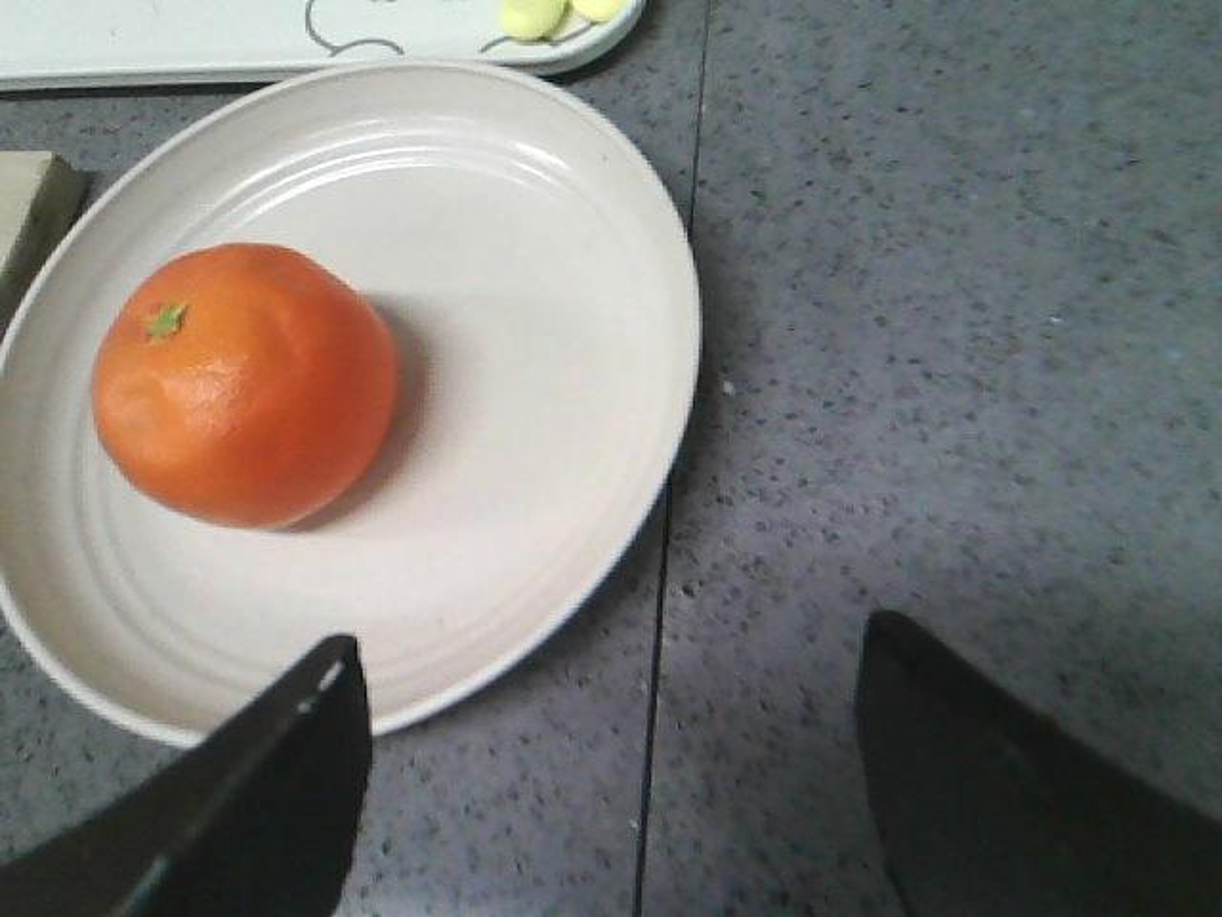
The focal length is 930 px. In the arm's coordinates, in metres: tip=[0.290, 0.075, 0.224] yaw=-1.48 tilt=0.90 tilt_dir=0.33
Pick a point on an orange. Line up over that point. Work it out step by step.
Orange: pixel (241, 383)
Going straight down, the gripper lands at: (757, 796)
Gap right in the image: about -0.097 m
Gap up in the image: about 0.086 m
Image right, in the arm's axes = (cos(yaw), sin(yaw)) = (cos(-1.48), sin(-1.48)) = (0.091, -0.996)
Image up, in the arm's axes = (-sin(yaw), cos(yaw)) = (0.996, 0.091)
Move = gap right * image right + gap up * image up = -0.097 * (0.091, -0.996) + 0.086 * (0.996, 0.091) = (0.077, 0.104) m
New position = tip + move = (0.290, 0.075) + (0.077, 0.104) = (0.367, 0.179) m
Length of the move = sqrt(0.077^2 + 0.104^2) = 0.129 m
Already lined up (within 0.02 m)? 0.129 >= 0.02, so no
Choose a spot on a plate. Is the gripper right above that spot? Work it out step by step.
Plate: pixel (518, 342)
Going straight down, the gripper lands at: (757, 796)
Gap right in the image: about -0.053 m
Gap up in the image: about 0.122 m
Image right, in the arm's axes = (cos(yaw), sin(yaw)) = (cos(-1.48), sin(-1.48)) = (0.091, -0.996)
Image up, in the arm's axes = (-sin(yaw), cos(yaw)) = (0.996, 0.091)
Move = gap right * image right + gap up * image up = -0.053 * (0.091, -0.996) + 0.122 * (0.996, 0.091) = (0.117, 0.064) m
New position = tip + move = (0.290, 0.075) + (0.117, 0.064) = (0.407, 0.139) m
Length of the move = sqrt(0.117^2 + 0.064^2) = 0.133 m
Lined up (within 0.02 m)? 0.133 >= 0.02, so no
